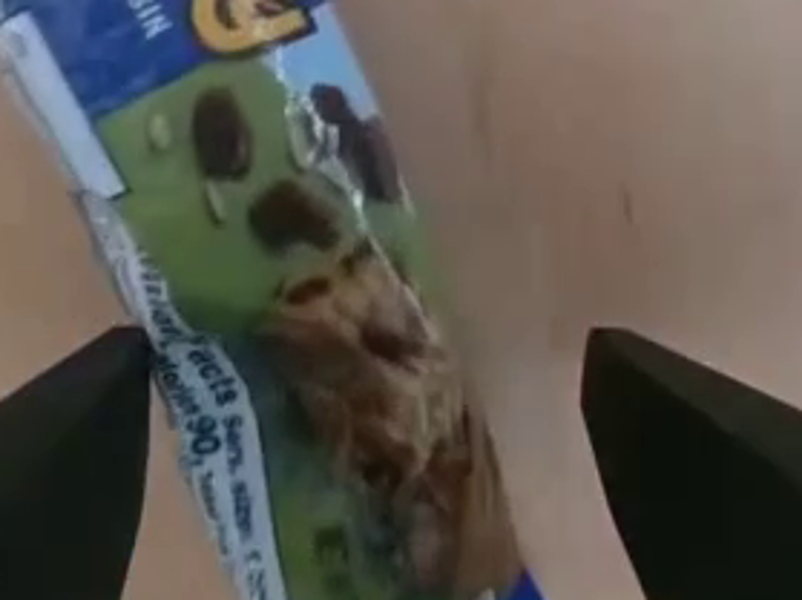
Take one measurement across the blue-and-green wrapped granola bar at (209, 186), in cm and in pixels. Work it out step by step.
True span ~ 3.1 cm
Opposite edges: (97, 242), (375, 104)
Span in pixels = sqrt((375 - 97)**2 + (242 - 104)**2) = 310 px
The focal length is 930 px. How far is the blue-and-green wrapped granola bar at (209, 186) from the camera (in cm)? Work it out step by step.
Distance = focal length * true span / span in pixels = 930 * 3.1 / 310 = 9.3 cm
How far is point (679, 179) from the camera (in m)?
0.111
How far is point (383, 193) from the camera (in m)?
0.093
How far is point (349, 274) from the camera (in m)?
0.092
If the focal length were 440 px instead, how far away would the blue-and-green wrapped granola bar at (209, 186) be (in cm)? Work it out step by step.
Distance = focal length * true span / span in pixels = 440 * 3.1 / 310 = 4.4 cm
